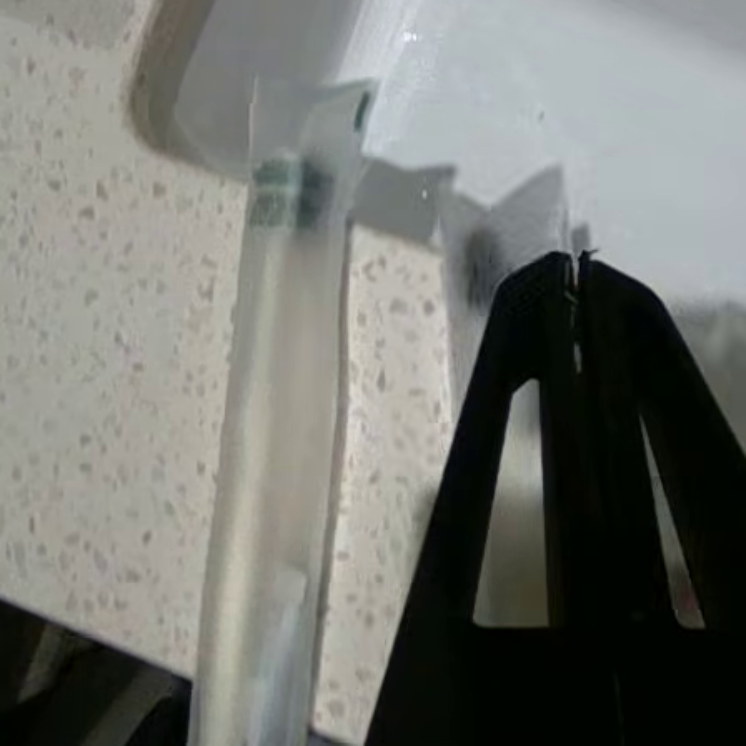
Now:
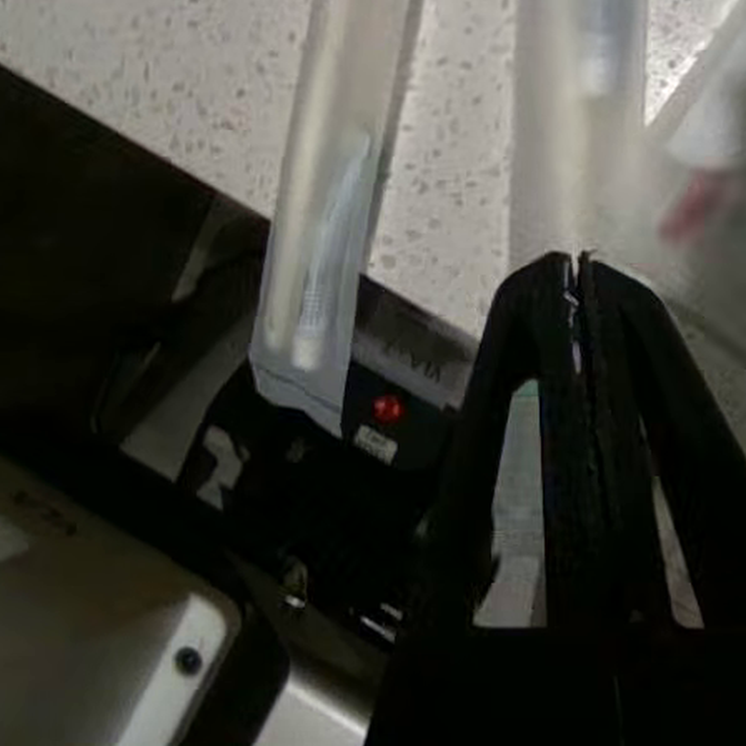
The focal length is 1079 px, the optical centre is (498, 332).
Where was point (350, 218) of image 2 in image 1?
[291, 671]
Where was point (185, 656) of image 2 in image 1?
out of view
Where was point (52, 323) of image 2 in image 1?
out of view
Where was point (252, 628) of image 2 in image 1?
out of view
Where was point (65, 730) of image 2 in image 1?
out of view
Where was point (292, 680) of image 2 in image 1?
out of view
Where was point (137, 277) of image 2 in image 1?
out of view
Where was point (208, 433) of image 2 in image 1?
out of view
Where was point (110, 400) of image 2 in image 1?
out of view
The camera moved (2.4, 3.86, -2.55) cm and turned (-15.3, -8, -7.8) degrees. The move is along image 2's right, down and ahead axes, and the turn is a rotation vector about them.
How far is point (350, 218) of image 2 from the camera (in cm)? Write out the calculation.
Match in image 1: (291, 671)
Lens distortion: small
With the camera's turn undone = (291, 671) rotated by (15.3, 8, 7.8) degrees = (428, 351)
Parallax in y = 351 − 218 = 133 px
Pixels from centre = 351 − 332 = 19 px
Depth = (focal length × move down − pixels from centre × move ahead) ÷ parallax = (1079 × 3.86 − 19 × (-2.55)) ÷ 133 = (4164.94 − (-48.45)) ÷ 133 = 4213.39 ÷ 133 = 31.7 cm
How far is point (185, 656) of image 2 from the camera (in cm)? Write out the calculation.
Match in image 1: out of view, so can't triangulate
Estimated depth ≈ 42.4 cm
